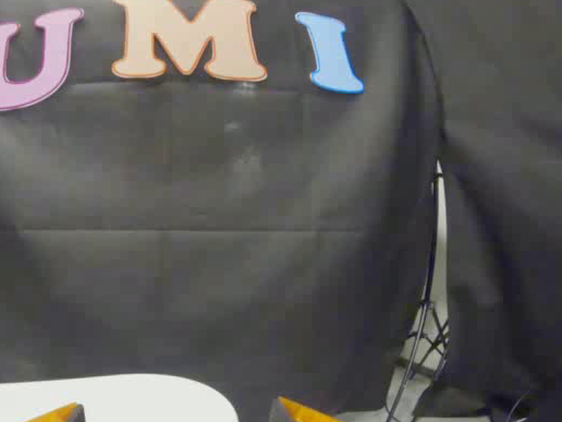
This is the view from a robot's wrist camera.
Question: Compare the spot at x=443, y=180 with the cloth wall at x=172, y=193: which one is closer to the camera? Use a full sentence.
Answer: Of the spot at x=443, y=180 and the cloth wall at x=172, y=193, the shallower in depth is the cloth wall at x=172, y=193.

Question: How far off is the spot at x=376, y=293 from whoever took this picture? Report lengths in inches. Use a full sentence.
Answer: From the viewpoint of this photo, the spot at x=376, y=293 is 34.4 inches away.

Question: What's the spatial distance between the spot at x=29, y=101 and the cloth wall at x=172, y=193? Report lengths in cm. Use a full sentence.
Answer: Between the spot at x=29, y=101 and the cloth wall at x=172, y=193, the distance is 41.3 centimeters.

